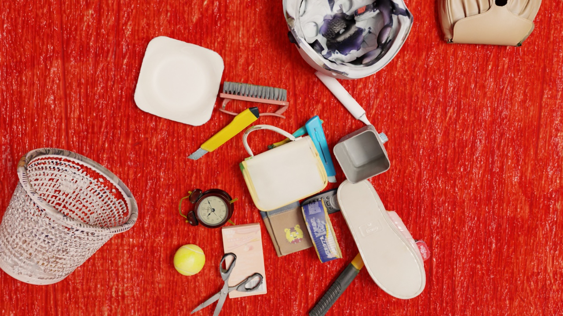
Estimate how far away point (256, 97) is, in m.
0.82
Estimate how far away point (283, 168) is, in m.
0.82
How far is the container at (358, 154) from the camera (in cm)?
84.4
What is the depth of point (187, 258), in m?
0.82
